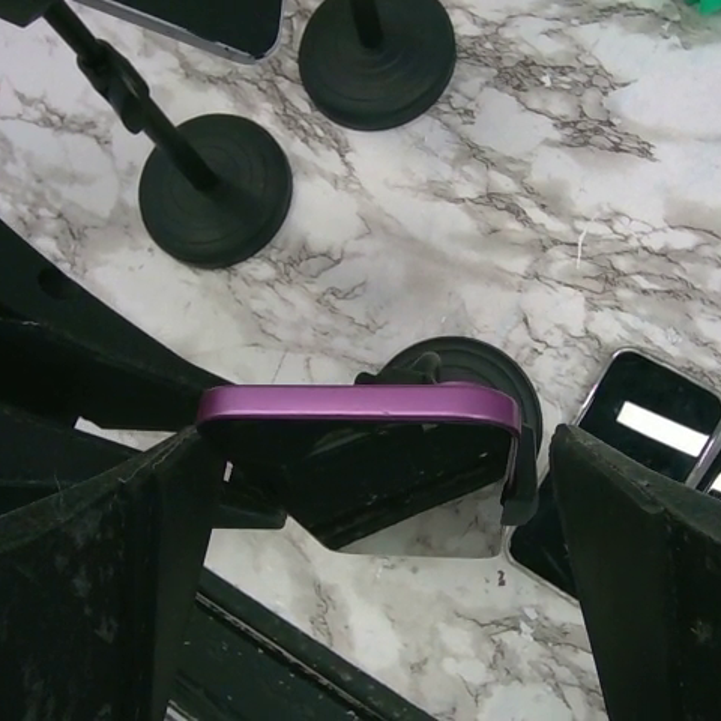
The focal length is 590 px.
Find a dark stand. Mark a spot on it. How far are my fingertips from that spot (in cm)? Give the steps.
Where the fingertips would meet: at (382, 442), depth ~ 14.9 cm
Dark stand: at (376, 59), depth ~ 39.9 cm
Ahead = object depth - fingertip depth = 39.9 - 14.9 = 25.0 cm
Right of the fingertips ~ -1.4 cm
Down from the fingertips ~ -22.8 cm
Straight-line distance = sqrt(ahead**2 + right**2 + down**2) = sqrt(25.0**2 + (-1.4)**2 + (-22.8)**2) = 33.9 cm
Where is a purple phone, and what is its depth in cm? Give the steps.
Pixel: (356, 458)
Edge pixels: (235, 467), (515, 463)
Apparent size = sqrt((515 - 235)**2 + (467 - 463)**2) = 280 px
Physical size ~ 7.2 cm
Depth = focal length * physical size / apparent size = 590 * 7.2 / 280 = 15.2 cm
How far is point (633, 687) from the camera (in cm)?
9.6
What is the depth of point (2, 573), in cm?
6.9
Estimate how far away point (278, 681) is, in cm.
37.1
